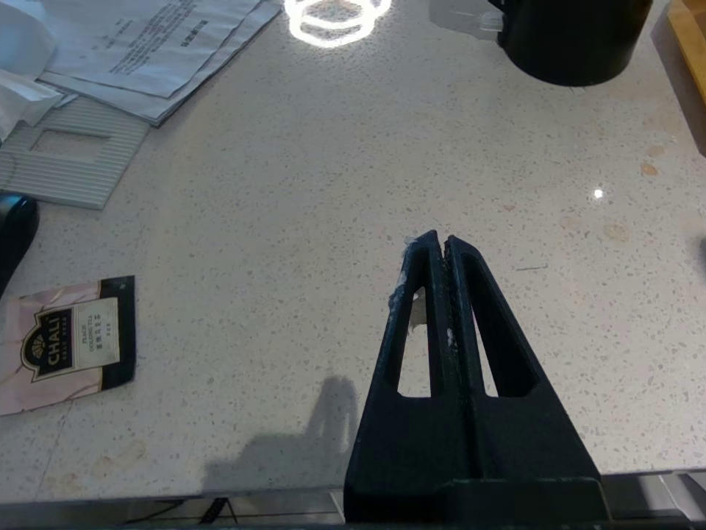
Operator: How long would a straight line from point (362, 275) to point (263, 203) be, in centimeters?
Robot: About 11.0 centimeters
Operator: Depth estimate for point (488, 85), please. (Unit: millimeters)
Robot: About 467 millimeters
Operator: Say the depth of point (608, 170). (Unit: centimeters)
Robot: About 40.4 centimeters
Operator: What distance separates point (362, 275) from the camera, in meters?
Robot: About 0.373 meters
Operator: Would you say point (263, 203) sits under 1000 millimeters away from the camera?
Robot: Yes
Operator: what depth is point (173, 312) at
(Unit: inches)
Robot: About 14.7 inches
